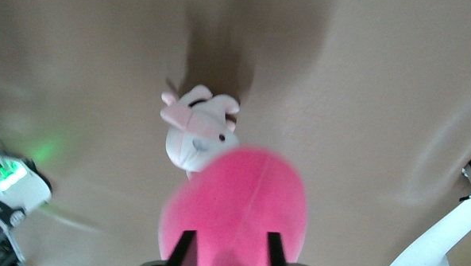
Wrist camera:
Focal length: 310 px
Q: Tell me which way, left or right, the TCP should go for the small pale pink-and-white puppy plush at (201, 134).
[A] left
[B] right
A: [A] left
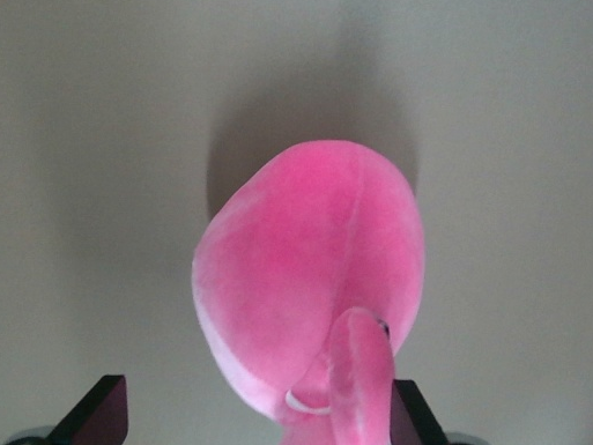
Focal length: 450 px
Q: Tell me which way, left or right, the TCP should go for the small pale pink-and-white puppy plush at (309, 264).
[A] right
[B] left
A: [A] right
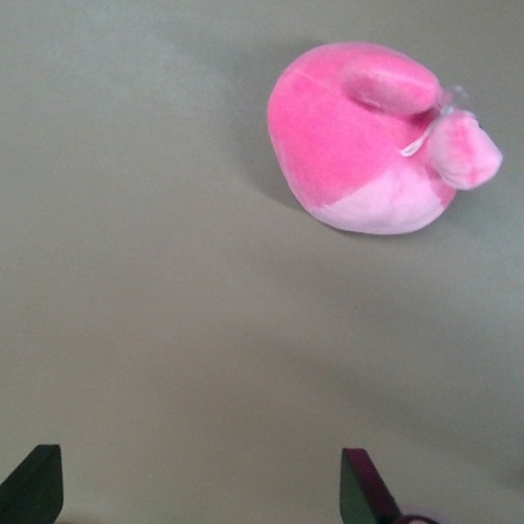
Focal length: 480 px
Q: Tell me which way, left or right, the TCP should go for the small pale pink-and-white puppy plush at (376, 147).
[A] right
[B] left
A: [A] right
